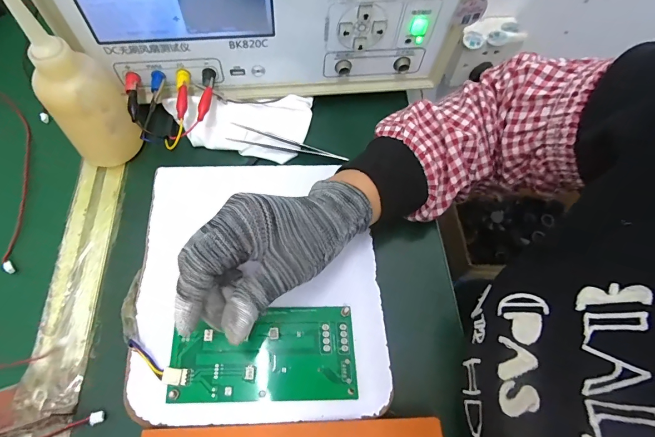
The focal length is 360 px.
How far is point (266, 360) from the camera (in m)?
0.260
